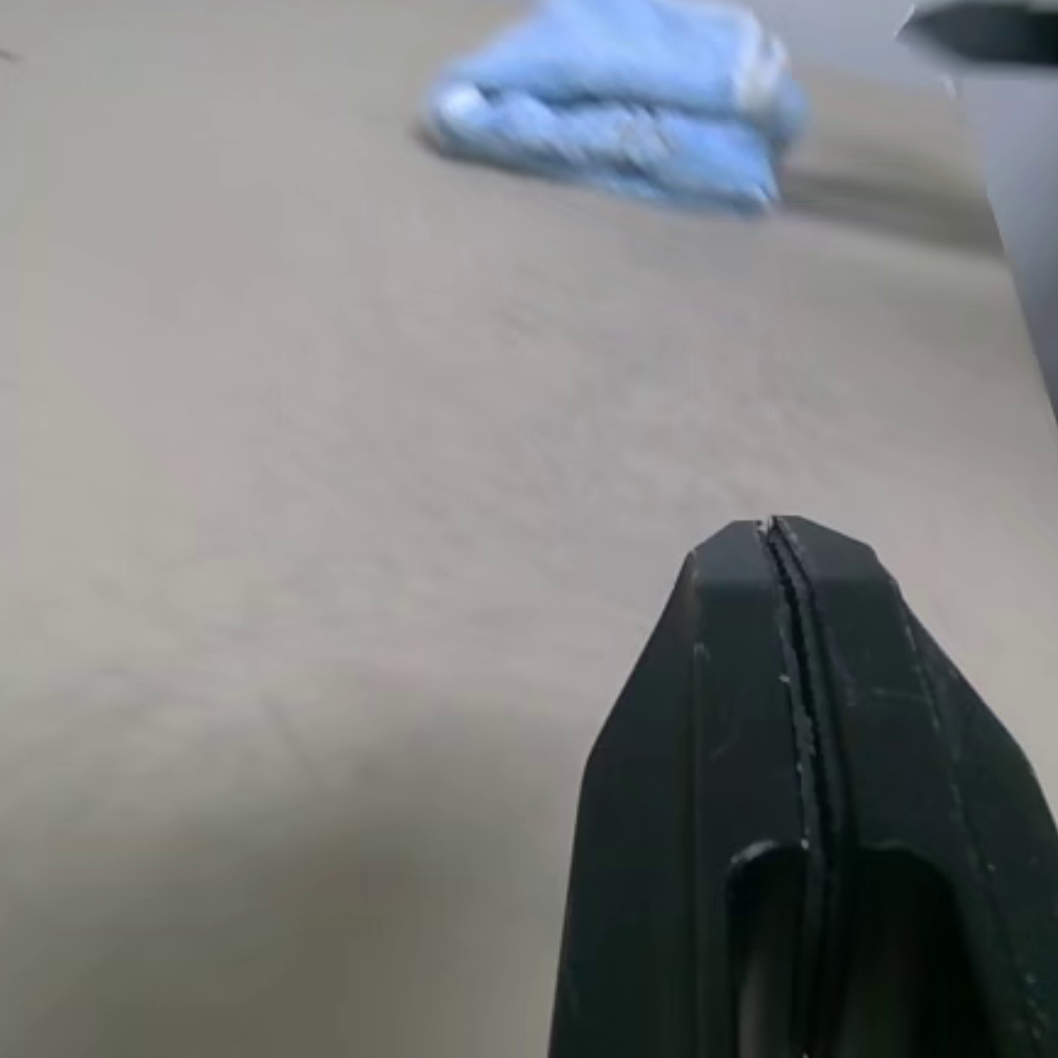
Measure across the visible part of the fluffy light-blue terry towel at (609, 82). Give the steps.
Real span ≈ 14.1 cm
Opposite edges: (478, 53), (802, 126)
Span in the image = √((802 - 478)² + (126 - 53)²) = 332 px
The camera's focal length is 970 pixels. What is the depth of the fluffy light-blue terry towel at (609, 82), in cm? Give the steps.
Distance from the camera = focal length · real span / span in the image = 970 · 14.1 / 332 = 41.2 cm
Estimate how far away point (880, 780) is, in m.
0.06
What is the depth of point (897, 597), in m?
0.08
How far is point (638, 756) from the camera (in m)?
0.07
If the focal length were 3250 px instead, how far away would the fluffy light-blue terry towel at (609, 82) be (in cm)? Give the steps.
Distance from the camera = focal length · real span / span in the image = 3250 · 14.1 / 332 = 138.0 cm
